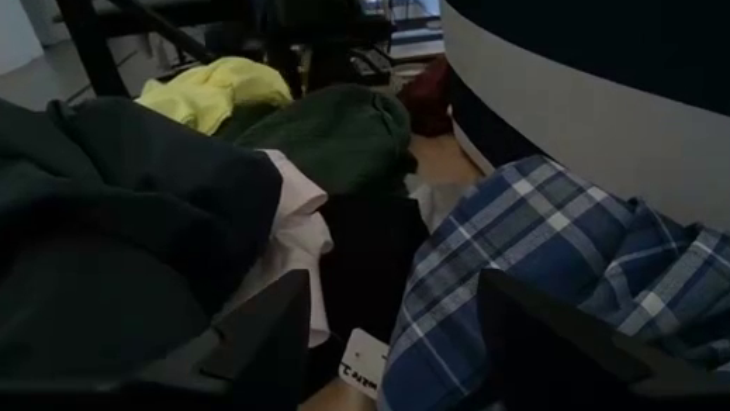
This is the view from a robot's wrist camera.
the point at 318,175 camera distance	367 millimetres
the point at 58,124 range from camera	214 millimetres
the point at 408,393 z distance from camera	149 millimetres
